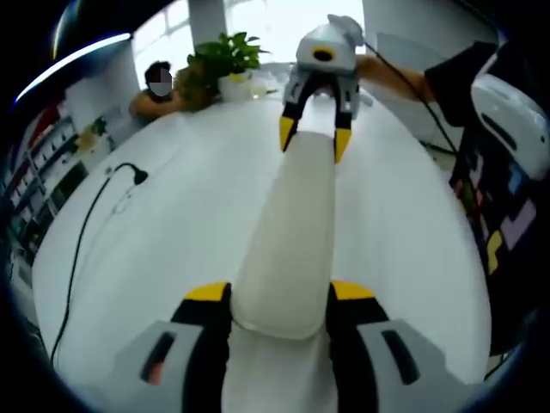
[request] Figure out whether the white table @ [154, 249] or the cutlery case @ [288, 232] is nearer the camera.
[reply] I'd say the cutlery case.
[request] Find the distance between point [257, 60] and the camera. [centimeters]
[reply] Point [257, 60] sits about 66.3 cm away.
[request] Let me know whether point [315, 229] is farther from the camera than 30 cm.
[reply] Nope.
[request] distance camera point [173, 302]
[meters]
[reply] Estimated at 0.130 m.
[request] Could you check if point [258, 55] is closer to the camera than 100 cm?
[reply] Yep.
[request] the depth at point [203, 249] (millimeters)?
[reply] Around 174 mm.
